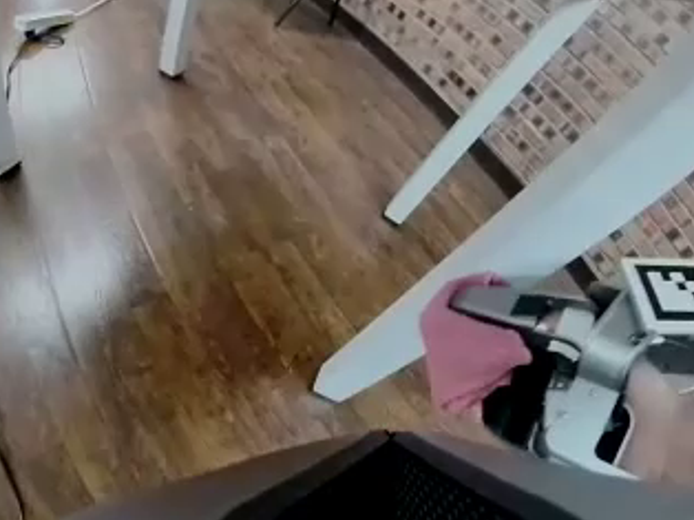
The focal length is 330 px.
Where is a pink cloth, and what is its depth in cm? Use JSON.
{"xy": [474, 357], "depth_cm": 21.7}
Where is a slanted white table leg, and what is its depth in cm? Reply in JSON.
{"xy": [586, 189], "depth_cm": 20.4}
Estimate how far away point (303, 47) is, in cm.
123.4
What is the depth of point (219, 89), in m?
0.821
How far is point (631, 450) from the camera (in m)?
0.151
